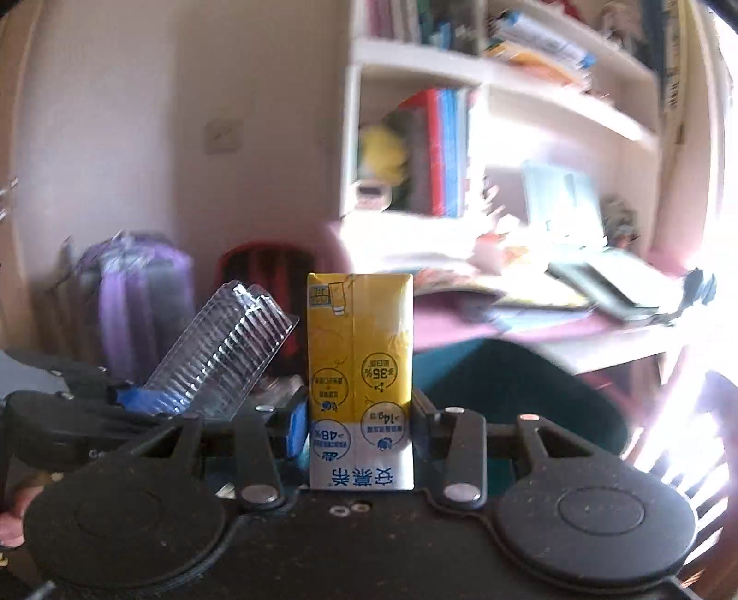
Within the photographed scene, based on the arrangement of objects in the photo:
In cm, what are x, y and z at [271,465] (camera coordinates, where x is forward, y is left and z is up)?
(6.5, 1.9, -3.2)

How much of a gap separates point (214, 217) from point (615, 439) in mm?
934

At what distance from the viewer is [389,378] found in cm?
11.2

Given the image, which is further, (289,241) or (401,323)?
(289,241)

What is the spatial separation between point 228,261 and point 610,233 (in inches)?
48.68

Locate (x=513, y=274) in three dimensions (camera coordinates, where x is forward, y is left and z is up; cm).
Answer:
(57.8, -27.2, 7.2)

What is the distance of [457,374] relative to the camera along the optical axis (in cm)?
40.4

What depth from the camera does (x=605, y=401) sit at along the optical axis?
0.303m

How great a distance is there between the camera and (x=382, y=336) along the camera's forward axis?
0.111 meters

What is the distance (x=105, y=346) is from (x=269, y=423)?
750 mm

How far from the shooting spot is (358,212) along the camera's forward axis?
68.9cm

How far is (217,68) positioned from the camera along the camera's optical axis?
0.660 metres

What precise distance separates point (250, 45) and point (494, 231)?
76.8 centimetres

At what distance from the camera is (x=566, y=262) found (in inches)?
25.86

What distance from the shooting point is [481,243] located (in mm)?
605

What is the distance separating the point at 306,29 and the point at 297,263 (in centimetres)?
64.7

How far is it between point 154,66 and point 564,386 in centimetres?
113.0

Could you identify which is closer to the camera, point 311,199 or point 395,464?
point 395,464

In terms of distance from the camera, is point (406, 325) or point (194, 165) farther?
point (194, 165)

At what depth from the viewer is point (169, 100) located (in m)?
0.665

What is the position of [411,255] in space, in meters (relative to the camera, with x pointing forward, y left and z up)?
(0.641, -0.091, 0.111)
